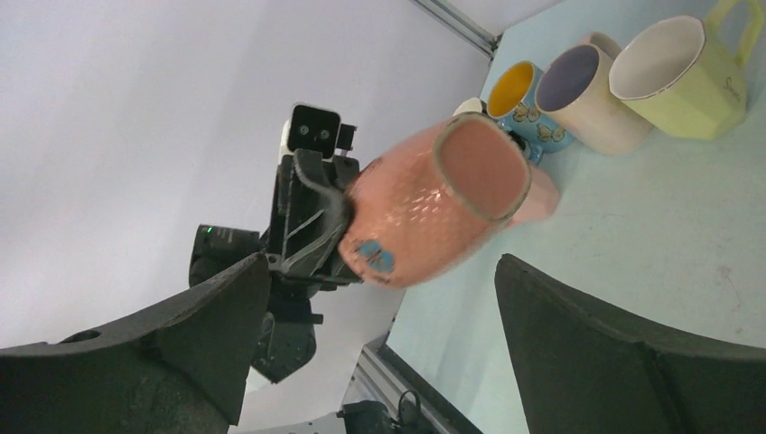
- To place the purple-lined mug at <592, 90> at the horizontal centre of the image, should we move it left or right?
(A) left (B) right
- (A)
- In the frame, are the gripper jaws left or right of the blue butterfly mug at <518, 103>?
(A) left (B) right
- (A)
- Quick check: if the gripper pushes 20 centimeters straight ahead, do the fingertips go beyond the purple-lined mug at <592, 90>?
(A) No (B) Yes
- (A)
